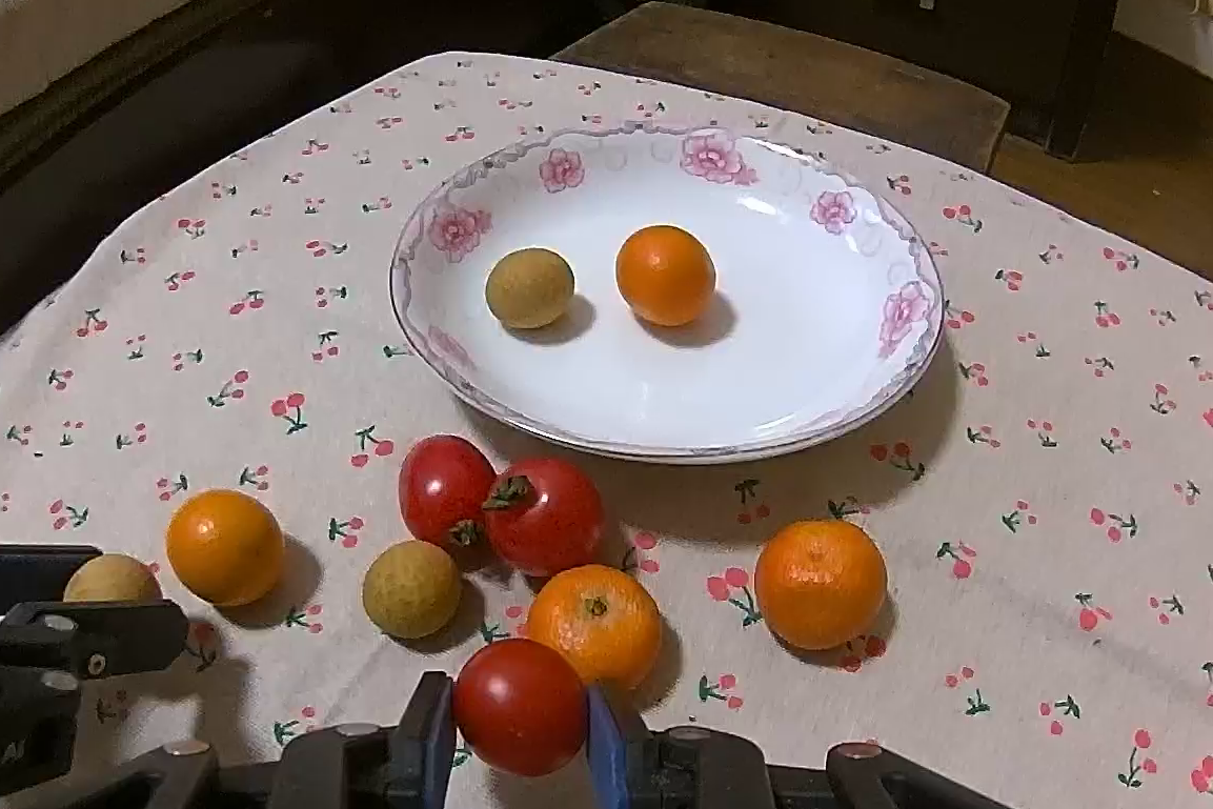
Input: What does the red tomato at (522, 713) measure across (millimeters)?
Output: 26 mm
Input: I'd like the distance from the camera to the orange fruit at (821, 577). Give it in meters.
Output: 0.179 m
